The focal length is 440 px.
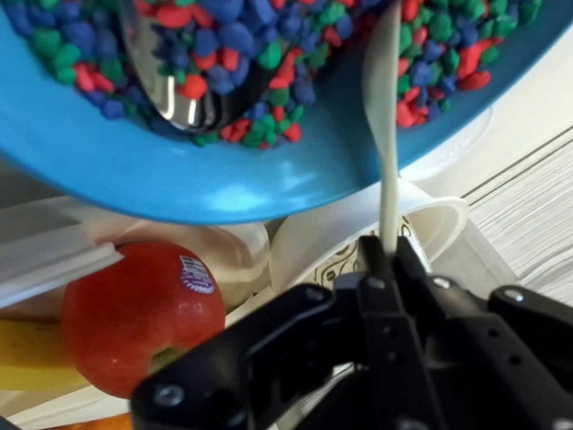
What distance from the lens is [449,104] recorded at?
0.513ft

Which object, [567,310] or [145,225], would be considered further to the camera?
[145,225]

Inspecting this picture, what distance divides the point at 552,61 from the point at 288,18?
10.13 inches

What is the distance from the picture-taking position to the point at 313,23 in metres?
0.119

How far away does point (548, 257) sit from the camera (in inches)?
15.20

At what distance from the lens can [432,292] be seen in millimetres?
119

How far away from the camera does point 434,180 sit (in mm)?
344

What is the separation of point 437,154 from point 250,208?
17.9 cm

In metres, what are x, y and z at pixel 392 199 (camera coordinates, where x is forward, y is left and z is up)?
(0.151, -0.037, 0.005)

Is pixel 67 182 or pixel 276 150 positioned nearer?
pixel 67 182

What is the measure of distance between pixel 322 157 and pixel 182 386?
9.4 cm

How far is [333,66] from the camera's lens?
15.2cm

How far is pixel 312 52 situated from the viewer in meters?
0.127

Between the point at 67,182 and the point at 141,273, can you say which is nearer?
the point at 67,182

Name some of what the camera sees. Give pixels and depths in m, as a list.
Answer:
- metal spoon (157, 83): 0.112 m
- white spoon (390, 184): 0.149 m

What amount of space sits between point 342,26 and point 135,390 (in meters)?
0.106

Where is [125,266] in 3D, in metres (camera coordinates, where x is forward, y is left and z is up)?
(0.205, 0.074, -0.024)

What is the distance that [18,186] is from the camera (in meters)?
0.171
